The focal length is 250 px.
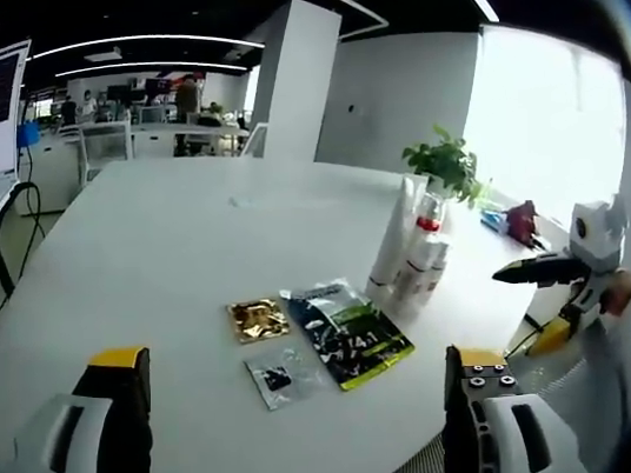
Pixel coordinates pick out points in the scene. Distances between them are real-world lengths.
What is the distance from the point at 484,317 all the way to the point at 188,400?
1.515 feet

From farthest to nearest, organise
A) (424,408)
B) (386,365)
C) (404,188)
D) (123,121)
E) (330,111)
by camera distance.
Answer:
1. (330,111)
2. (123,121)
3. (404,188)
4. (386,365)
5. (424,408)

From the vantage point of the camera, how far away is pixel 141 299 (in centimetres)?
25.1

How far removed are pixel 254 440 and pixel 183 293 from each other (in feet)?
0.68

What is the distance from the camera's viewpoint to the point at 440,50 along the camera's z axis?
2.01m

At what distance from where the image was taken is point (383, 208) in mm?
789

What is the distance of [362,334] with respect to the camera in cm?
28.6

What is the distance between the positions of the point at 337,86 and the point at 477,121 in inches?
89.27

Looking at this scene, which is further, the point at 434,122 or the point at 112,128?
the point at 434,122

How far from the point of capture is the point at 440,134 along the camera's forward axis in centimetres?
100.6

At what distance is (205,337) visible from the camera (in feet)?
0.77

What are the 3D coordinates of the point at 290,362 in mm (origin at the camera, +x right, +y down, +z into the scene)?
(-24, 131, 234)

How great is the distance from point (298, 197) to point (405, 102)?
8.684 feet

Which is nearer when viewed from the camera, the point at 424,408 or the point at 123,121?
the point at 424,408

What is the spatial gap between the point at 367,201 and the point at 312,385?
693 millimetres

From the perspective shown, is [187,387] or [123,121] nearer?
[187,387]

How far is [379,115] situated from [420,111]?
0.61 metres

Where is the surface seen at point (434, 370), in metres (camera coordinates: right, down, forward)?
(0.150, 0.163, 0.249)

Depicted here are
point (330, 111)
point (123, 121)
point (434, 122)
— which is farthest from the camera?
point (330, 111)

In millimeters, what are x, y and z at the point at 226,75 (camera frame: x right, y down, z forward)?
(-2121, -3997, 4937)

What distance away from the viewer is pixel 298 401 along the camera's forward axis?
0.19 meters

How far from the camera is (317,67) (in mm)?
2553

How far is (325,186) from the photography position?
35.24 inches
